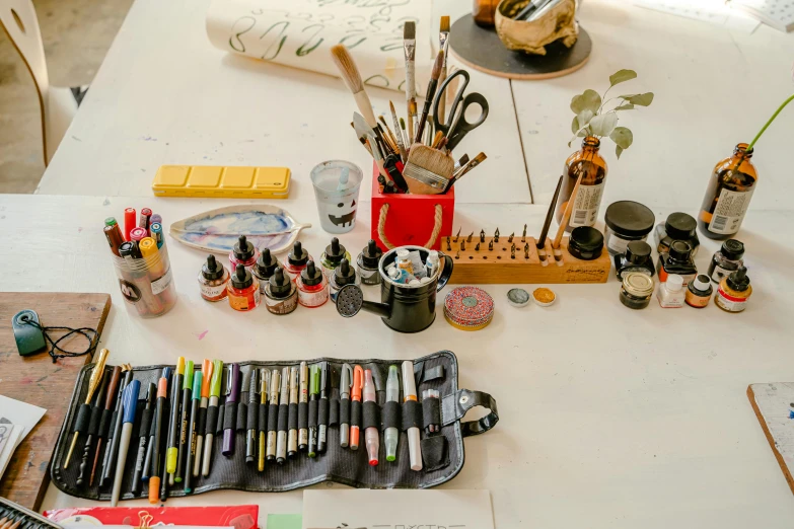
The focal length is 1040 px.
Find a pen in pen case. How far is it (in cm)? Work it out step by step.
Position in the image: (193, 432)
Edge pixels: (187, 493), (198, 371)
Apparent size = √((198 - 187)² + (493 - 371)²) = 122 px
Physical size ≈ 12.6 cm
Depth = focal length · physical size / apparent size = 1040 · 12.6 / 122 = 107.4 cm
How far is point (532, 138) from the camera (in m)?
1.507
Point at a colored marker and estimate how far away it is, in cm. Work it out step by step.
Position in the image: (158, 437)
Edge pixels: (152, 504), (165, 368)
Apparent size = √((165 - 152)² + (504 - 368)²) = 137 px
Physical size ≈ 13.9 cm
Depth = focal length · physical size / apparent size = 1040 · 13.9 / 137 = 105.5 cm
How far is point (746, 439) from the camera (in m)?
1.094
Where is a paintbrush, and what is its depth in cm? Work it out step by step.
Position in the image: (410, 72)
Edge pixels: (407, 142), (409, 20)
Apparent size = √((409 - 407)² + (142 - 20)²) = 122 px
Physical size ≈ 14.5 cm
Depth = focal length · physical size / apparent size = 1040 · 14.5 / 122 = 123.6 cm
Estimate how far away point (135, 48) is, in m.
1.711
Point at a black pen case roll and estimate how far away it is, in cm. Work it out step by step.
Position in the image: (334, 454)
Edge pixels: (54, 457), (498, 418)
Apparent size = √((498 - 54)² + (457 - 418)²) = 446 px
Physical size ≈ 45.5 cm
Depth = focal length · physical size / apparent size = 1040 · 45.5 / 446 = 106.1 cm
